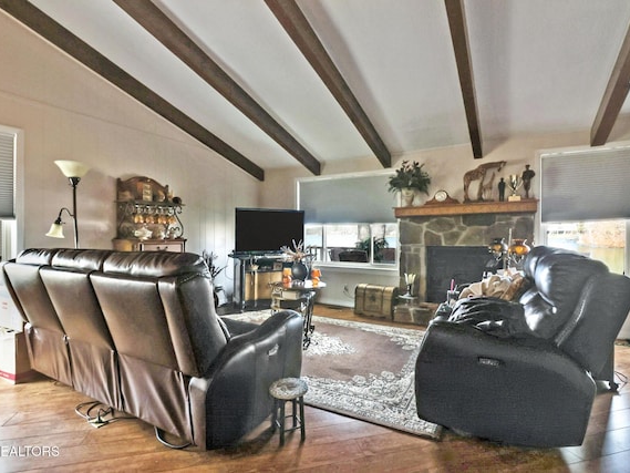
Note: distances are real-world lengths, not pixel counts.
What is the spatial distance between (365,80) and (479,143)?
1747mm

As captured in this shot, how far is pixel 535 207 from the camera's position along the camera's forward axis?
4.31m

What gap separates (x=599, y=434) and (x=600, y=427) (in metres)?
0.12

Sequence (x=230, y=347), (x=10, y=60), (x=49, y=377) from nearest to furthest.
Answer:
(x=230, y=347) < (x=49, y=377) < (x=10, y=60)

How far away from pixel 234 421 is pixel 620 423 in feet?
8.09

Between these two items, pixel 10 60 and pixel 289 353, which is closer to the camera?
pixel 289 353

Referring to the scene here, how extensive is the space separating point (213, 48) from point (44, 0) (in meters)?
1.59

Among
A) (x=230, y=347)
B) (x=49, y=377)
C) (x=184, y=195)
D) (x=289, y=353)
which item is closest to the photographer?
(x=230, y=347)

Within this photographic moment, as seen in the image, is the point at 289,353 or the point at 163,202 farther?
the point at 163,202

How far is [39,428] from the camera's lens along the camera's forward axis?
2.17 meters

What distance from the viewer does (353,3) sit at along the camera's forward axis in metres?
2.93

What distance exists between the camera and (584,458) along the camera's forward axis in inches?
74.8

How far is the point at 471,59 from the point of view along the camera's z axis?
3296 millimetres

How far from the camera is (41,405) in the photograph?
8.03ft

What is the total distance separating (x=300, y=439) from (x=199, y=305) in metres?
1.07

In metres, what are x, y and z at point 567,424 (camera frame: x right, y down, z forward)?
(1.33, 0.99, 1.82)

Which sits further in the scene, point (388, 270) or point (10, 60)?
point (388, 270)

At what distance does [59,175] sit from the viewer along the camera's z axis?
3.84 metres

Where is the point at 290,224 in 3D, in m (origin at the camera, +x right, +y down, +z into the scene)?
(-0.41, -0.21, 5.78)

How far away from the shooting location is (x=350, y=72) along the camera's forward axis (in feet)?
12.4

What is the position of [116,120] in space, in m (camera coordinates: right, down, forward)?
(-2.54, -1.49, 4.37)

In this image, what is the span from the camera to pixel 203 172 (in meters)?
5.56

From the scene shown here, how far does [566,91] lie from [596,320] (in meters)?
2.96
